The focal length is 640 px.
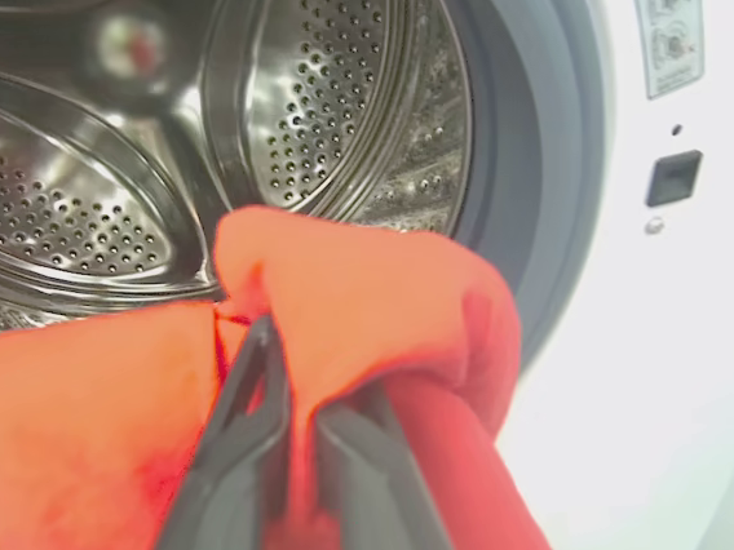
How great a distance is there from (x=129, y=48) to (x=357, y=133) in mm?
233

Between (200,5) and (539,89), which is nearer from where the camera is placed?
(539,89)

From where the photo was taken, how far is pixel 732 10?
244mm

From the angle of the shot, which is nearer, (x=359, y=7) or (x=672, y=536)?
(x=672, y=536)

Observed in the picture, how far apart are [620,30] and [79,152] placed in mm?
483

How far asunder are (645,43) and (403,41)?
406mm

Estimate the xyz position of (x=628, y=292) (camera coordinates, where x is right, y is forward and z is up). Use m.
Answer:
(0.125, 0.314, -0.009)

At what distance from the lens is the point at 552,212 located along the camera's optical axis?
0.881 ft

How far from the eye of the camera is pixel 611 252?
296 millimetres

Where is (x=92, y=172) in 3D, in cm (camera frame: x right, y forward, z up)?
(-25.9, 58.2, 9.7)

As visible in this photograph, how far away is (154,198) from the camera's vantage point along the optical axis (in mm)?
613

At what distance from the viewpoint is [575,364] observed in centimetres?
33.3

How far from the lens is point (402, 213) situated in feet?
1.98

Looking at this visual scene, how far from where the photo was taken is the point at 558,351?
0.32 metres

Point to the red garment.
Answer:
(74, 465)

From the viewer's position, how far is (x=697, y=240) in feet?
1.00

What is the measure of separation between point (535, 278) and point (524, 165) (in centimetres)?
5.0

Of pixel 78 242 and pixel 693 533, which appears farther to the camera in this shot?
pixel 78 242

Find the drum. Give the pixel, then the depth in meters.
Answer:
(9, 182), 0.565 meters
